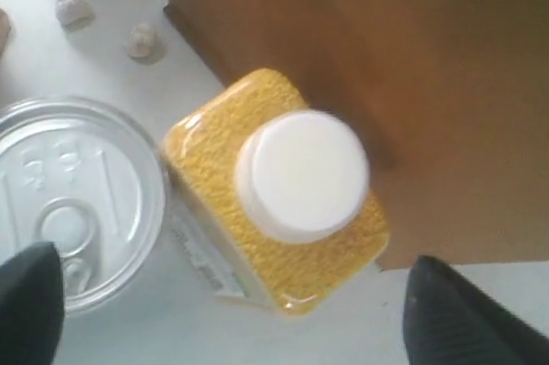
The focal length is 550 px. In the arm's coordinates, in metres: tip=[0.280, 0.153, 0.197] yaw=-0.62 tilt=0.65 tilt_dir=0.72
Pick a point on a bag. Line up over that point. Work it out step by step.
Bag: pixel (391, 31)
Going straight down, the gripper lands at: (174, 306)
Gap right in the picture ≈ 0.059 m
Gap up in the picture ≈ 0.093 m
Picture right, in the arm's axes = (cos(yaw), sin(yaw)) = (cos(-0.62), sin(-0.62)) = (0.814, -0.581)
Picture up, in the arm's axes = (-sin(yaw), cos(yaw)) = (0.581, 0.814)
Move = gap right × picture right + gap up × picture up = 0.059 × (0.814, -0.581) + 0.093 × (0.581, 0.814) = (0.102, 0.041) m
Target = tip + move = (0.280, 0.153) + (0.102, 0.041) = (0.382, 0.194) m
Length of the move = √(0.102² + 0.041²) = 0.110 m
Lined up to begin with (within 0.02 m)? 0.110 ≥ 0.02, so no
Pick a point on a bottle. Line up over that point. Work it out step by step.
Bottle: pixel (301, 177)
Going straight down, the gripper lands at: (174, 306)
Gap right in the picture ≈ 0.027 m
Gap up in the picture ≈ 0.039 m
Picture right, in the arm's axes = (cos(yaw), sin(yaw)) = (cos(-0.62), sin(-0.62)) = (0.814, -0.581)
Picture up, in the arm's axes = (-sin(yaw), cos(yaw)) = (0.581, 0.814)
Move = gap right × picture right + gap up × picture up = 0.027 × (0.814, -0.581) + 0.039 × (0.581, 0.814) = (0.045, 0.016) m
Target = tip + move = (0.280, 0.153) + (0.045, 0.016) = (0.325, 0.169) m
Length of the move = √(0.045² + 0.016²) = 0.048 m
Lined up to begin with (within 0.02 m)? 0.048 ≥ 0.02, so no
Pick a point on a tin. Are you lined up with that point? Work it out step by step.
Tin: pixel (55, 199)
Going straight down, the gripper lands at: (174, 306)
Gap right in the picture ≈ -0.052 m
Gap up in the picture ≈ 0.035 m
Picture right, in the arm's axes = (cos(yaw), sin(yaw)) = (cos(-0.62), sin(-0.62)) = (0.814, -0.581)
Picture up, in the arm's axes = (-sin(yaw), cos(yaw)) = (0.581, 0.814)
Move = gap right × picture right + gap up × picture up = -0.052 × (0.814, -0.581) + 0.035 × (0.581, 0.814) = (-0.022, 0.059) m
Target = tip + move = (0.280, 0.153) + (-0.022, 0.059) = (0.258, 0.212) m
Length of the move = √((-0.022)² + 0.059²) = 0.063 m
Lined up (within 0.02 m)? 0.063 ≥ 0.02, so no
